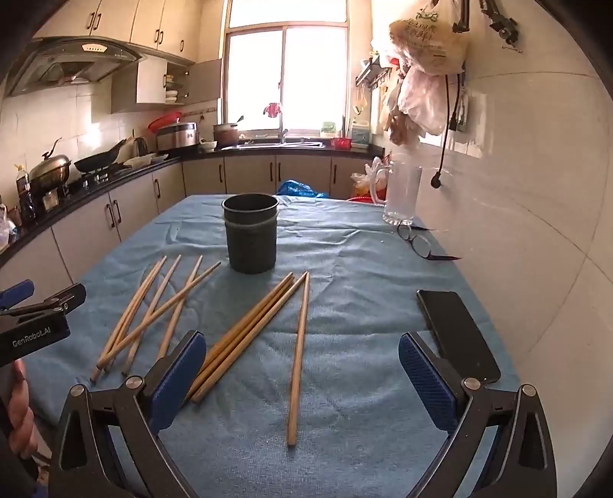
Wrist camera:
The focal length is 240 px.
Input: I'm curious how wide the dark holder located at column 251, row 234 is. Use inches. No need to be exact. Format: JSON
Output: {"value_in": 3}
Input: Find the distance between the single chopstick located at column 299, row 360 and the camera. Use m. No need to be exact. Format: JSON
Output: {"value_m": 0.22}
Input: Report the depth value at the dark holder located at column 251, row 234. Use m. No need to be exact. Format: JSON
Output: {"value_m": 0.31}
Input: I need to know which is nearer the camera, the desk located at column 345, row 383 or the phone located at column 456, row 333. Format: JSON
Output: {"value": "desk"}
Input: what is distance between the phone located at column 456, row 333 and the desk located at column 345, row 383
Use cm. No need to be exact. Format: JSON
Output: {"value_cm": 16}
